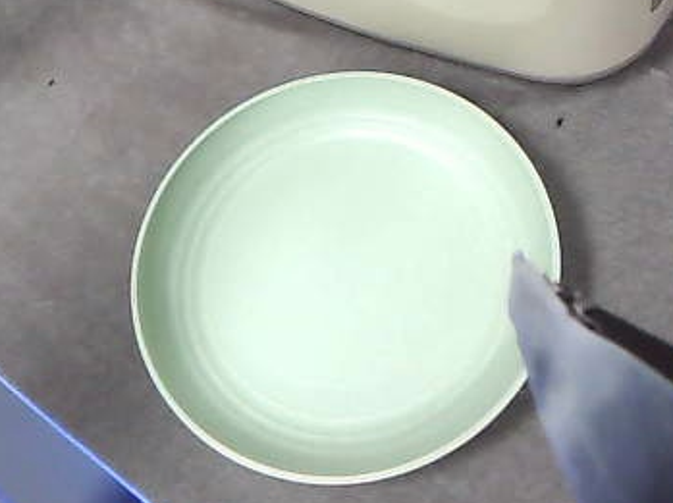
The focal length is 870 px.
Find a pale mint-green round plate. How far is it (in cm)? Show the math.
Location: (328, 243)
Edges: (276, 474), (406, 79)
Apparent size = sqrt((406 - 276)^2 + (474 - 79)^2) = 416 px
True size: about 19.8 cm
Depth = focal length * true size / apparent size = 870 * 19.8 / 416 = 41.4 cm
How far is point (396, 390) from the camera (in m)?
0.385
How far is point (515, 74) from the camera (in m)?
0.427
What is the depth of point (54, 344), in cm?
45.5
